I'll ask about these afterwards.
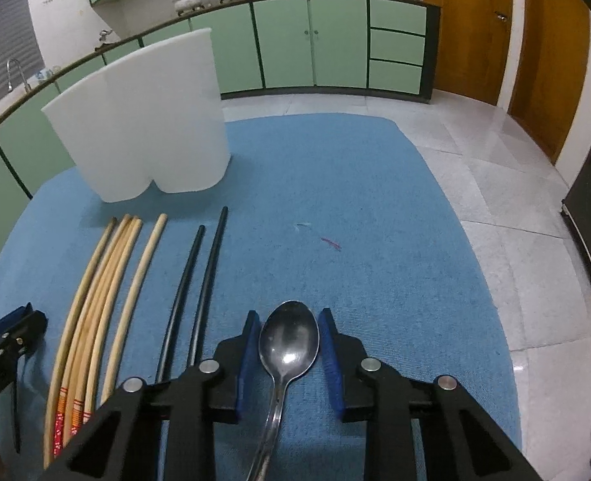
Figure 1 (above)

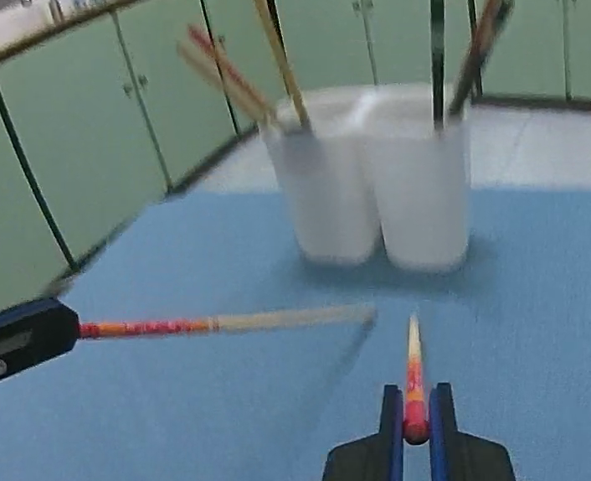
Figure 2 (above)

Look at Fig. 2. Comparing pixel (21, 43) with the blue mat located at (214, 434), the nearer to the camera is the blue mat located at (214, 434).
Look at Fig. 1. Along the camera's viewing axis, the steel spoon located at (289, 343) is 4.4 inches out.
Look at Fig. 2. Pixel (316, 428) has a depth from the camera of 11.7 inches.
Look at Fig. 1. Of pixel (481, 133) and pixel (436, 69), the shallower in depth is pixel (481, 133).
